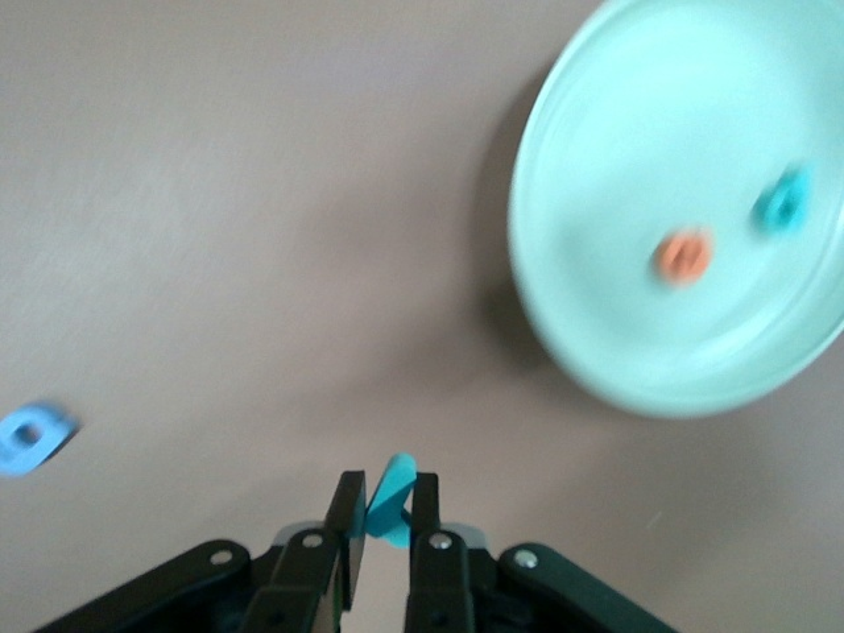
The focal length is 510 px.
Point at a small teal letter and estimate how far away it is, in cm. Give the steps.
Location: (392, 499)
Edge pixels: (385, 541), (395, 456)
Apparent span = sqrt((395 - 385)^2 + (541 - 456)^2) = 86 px
Physical span: about 2.4 cm
Distance from the camera = focal length * physical span / apparent span = 510 * 2.4 / 86 = 14.2 cm
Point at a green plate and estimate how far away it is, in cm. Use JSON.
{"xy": [633, 119], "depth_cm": 23.6}
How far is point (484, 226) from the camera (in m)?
0.24
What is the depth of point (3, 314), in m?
0.22
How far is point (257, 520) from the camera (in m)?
0.26
